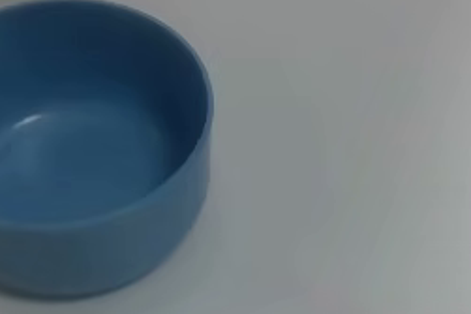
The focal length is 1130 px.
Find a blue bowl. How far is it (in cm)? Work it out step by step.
Pixel: (55, 121)
Edges: (54, 0), (54, 296)
Span in pixels = 296 - 0 = 296 px
Real span ≈ 12.0 cm
Distance from the camera = focal length × real span / span in pixels = 1130 × 12.0 / 296 = 45.8 cm
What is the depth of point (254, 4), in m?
0.54
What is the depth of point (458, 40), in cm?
53.0
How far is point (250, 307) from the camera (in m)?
0.44
